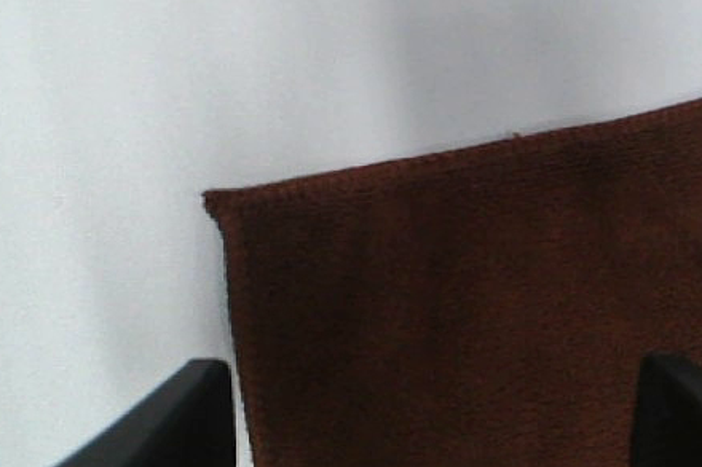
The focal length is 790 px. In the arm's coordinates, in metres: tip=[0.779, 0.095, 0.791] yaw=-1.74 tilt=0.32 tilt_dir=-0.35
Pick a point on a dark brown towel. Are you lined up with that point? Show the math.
Dark brown towel: pixel (447, 314)
Going straight down, the gripper lands at: (410, 333)
Offset right in the picture ≈ 0.008 m
Offset up in the picture ≈ 0.004 m
Picture right, in the arm's axes = (cos(yaw), sin(yaw)) = (cos(-1.74), sin(-1.74)) = (-0.168, -0.986)
Picture up, in the arm's axes = (-sin(yaw), cos(yaw)) = (0.986, -0.168)
Move = offset right × picture right + offset up × picture up = 0.008 × (-0.168, -0.986) + 0.004 × (0.986, -0.168) = (0.003, -0.009) m
Target = tip + move = (0.779, 0.095) + (0.003, -0.009) = (0.782, 0.086) m
Distance to move = √(0.003² + (-0.009)²) = 0.009 m
Lined up (within 0.02 m)? 0.009 < 0.02, so yes
